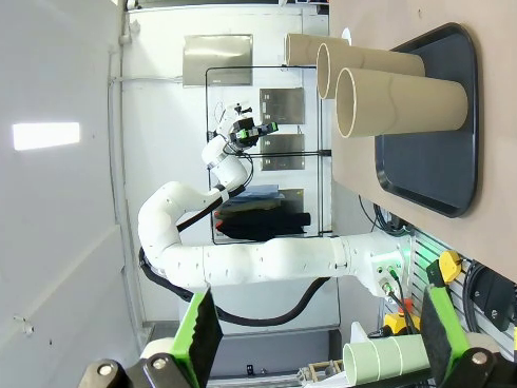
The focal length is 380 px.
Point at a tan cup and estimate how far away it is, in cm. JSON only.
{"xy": [378, 102], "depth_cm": 42.4}
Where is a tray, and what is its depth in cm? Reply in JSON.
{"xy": [427, 168], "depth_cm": 57.7}
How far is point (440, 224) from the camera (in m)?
0.554
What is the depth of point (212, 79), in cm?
405.3
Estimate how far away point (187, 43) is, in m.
3.970
